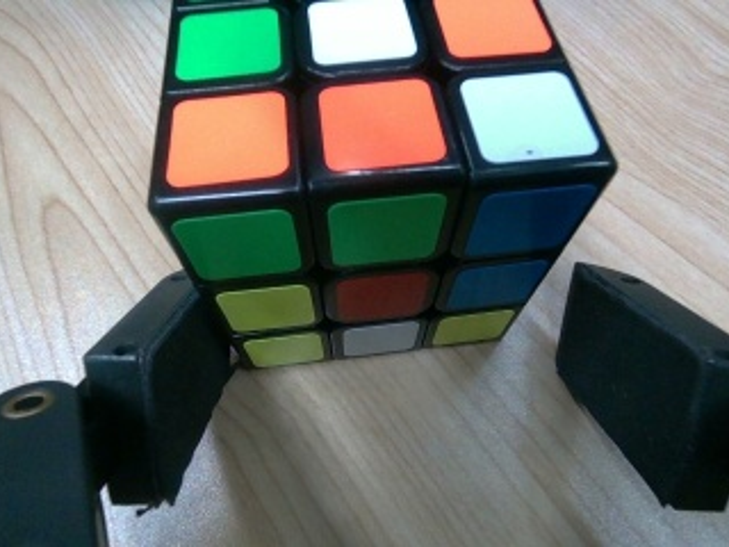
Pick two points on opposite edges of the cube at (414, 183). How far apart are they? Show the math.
Physical size ≈ 5.0 cm
Edges: (151, 183), (607, 183)
Size in the image = 607 - 151 = 456 px
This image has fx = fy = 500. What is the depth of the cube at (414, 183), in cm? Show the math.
Depth = focal length × physical size / size in the image = 500 × 5.0 / 456 = 5.5 cm
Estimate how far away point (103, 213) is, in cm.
12.5
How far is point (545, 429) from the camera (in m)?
0.097
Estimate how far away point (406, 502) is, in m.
0.091
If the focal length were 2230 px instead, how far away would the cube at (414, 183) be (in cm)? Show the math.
Depth = focal length × physical size / size in the image = 2230 × 5.0 / 456 = 24.5 cm
